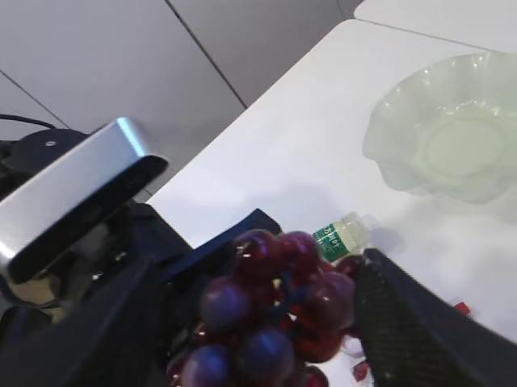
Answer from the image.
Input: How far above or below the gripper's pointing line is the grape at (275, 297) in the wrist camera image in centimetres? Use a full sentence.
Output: Seen from the wrist camera, the grape at (275, 297) sits off the gripper axis vertically, at 2.6 cm down.
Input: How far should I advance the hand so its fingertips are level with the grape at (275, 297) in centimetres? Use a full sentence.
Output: Depth-wise, along the approach, the grape at (275, 297) lies in front of the fingers by 1.3 cm.
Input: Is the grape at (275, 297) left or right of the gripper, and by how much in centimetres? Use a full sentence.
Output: The left-right offset of the grape at (275, 297) with respect to the end effector is 0.7 cm right.
